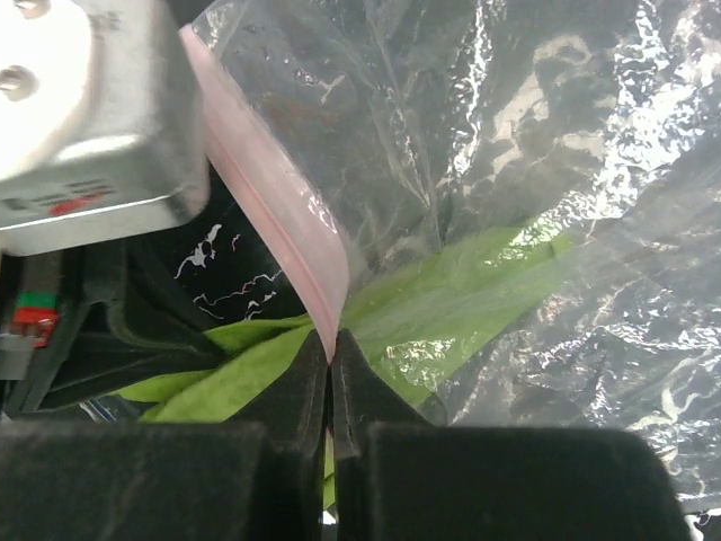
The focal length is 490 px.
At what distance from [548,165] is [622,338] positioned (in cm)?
8.4

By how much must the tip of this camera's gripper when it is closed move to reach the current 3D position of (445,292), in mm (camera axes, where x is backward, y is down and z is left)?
(-81, -10, -49)

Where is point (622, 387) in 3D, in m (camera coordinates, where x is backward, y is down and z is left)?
(-0.224, 0.053, -0.118)

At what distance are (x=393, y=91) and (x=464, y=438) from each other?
0.207 metres

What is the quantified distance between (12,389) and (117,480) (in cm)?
15.9

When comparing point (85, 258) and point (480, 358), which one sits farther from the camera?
point (480, 358)

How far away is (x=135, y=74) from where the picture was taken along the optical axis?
74 mm

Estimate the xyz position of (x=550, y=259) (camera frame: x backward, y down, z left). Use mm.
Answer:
(-220, -5, -84)

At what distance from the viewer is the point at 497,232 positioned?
0.728 ft

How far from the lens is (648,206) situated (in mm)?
209

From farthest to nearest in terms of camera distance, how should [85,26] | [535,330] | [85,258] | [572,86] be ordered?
[535,330], [572,86], [85,258], [85,26]

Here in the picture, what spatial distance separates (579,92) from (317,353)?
16.2 centimetres

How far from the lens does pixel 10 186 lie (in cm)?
7.5

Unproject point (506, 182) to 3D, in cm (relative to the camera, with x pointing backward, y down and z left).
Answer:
(-21.7, -3.9, -6.4)

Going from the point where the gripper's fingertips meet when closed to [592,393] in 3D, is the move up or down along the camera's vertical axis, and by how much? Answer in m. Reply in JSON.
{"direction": "down", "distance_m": 0.036}

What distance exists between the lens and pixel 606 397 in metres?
0.227

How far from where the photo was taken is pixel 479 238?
0.224 meters

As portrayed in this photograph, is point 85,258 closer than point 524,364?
Yes

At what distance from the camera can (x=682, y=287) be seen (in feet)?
0.696

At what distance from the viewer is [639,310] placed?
0.712 ft

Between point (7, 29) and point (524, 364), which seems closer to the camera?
point (7, 29)

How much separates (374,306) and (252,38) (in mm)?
138

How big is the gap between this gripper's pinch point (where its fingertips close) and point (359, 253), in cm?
9.1

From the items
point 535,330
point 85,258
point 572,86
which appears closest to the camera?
point 85,258

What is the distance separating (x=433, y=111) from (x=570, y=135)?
2.31 inches

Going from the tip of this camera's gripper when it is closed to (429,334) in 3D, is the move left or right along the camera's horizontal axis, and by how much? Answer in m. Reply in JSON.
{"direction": "right", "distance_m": 0.042}

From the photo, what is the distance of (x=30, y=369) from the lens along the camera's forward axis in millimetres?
139
